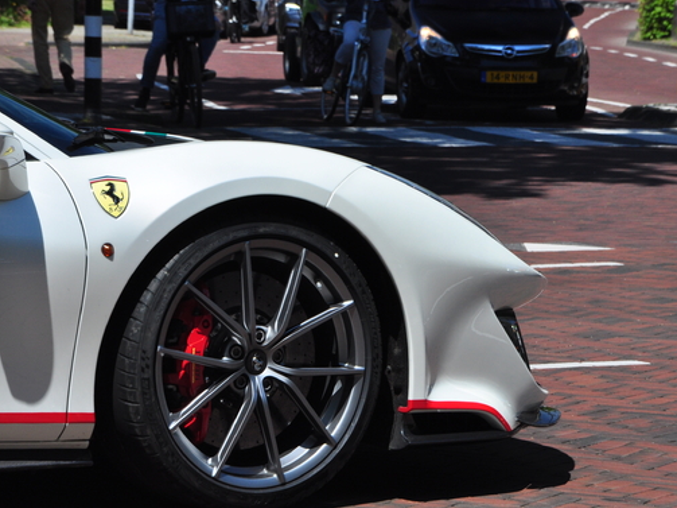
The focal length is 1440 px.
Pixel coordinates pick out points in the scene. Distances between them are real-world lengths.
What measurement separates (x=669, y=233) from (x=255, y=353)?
579 cm

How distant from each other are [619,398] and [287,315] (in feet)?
6.05

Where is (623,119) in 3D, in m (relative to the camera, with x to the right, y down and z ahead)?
(3.40, -1.60, 17.09)

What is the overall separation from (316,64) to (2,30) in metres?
13.6

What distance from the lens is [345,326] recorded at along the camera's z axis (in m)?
3.65

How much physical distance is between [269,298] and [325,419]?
34 cm

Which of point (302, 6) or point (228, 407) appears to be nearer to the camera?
point (228, 407)

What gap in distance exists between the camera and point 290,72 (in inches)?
842

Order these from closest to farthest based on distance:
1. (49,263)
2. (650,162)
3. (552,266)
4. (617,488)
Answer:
1. (49,263)
2. (617,488)
3. (552,266)
4. (650,162)

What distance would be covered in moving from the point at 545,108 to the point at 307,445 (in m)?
15.1

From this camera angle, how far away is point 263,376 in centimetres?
358

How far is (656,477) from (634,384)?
121 cm

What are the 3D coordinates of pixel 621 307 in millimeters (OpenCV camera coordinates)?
(1314, 250, 6670)

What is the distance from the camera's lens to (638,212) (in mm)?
9777

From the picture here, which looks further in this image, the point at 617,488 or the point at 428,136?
the point at 428,136

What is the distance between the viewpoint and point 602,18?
49.8m

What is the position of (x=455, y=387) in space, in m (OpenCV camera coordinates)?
(0.30, 0.34, 3.69)

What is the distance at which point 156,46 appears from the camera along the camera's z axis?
13.9 metres

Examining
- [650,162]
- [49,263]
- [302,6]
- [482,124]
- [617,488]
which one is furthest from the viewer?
[302,6]

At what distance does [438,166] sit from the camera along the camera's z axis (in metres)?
11.9

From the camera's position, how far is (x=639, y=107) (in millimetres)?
17099

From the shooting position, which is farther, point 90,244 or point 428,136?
point 428,136

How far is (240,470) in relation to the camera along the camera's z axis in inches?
140
